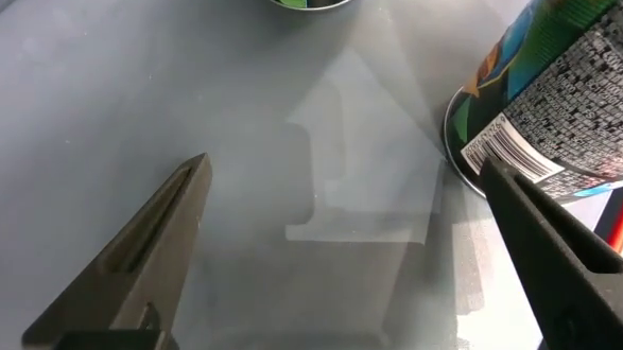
- Looking at this photo, what's the depth of the spot at x=165, y=110?
- 16.8 centimetres
- How far apart, point to point, are the spot at x=456, y=295 and the spot at x=165, y=20?
- 19.4 centimetres
- i need the depth for the spot at x=327, y=220
- 14.7 centimetres
- Need depth of the spot at x=541, y=59 from the camera.
- 9.2 centimetres
- Quick check: how far is the spot at x=165, y=110 from the spot at x=327, y=220?
- 9.4 centimetres
- In this picture, how far from the camera is the spot at x=456, y=295?
- 13.5 centimetres
- Depth reading at the spot at x=616, y=231?
- 14.2 centimetres
- In this picture, how far from the camera is the spot at x=226, y=120?
- 16.5 centimetres
